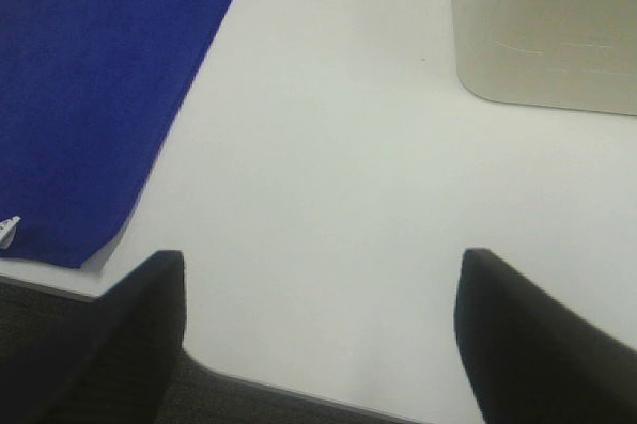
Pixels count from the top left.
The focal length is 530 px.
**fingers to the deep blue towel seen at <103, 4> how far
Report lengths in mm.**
about 416 millimeters

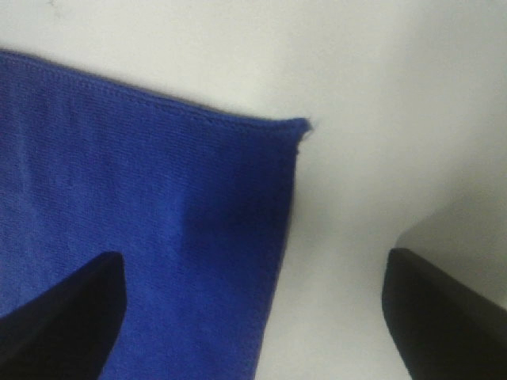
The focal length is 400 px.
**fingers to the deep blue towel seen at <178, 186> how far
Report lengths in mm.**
about 43 millimeters

